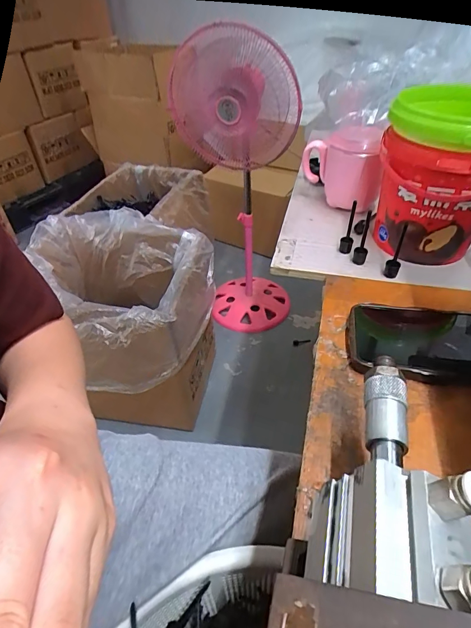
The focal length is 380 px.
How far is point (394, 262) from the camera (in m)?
0.402
